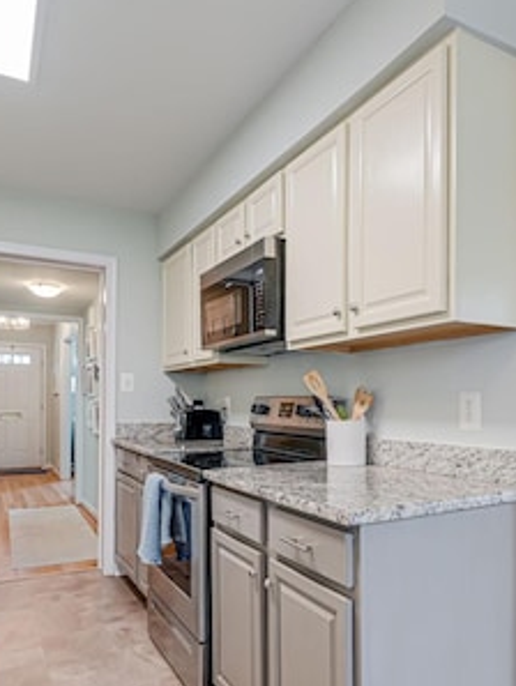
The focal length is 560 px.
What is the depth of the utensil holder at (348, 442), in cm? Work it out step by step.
Endpoints: (346, 419), (346, 466)
True span ≈ 18.5 cm
Apparent span = 466 − 419 = 47 px
Depth = focal length × true span / apparent span = 560 × 18.5 / 47 = 220.4 cm
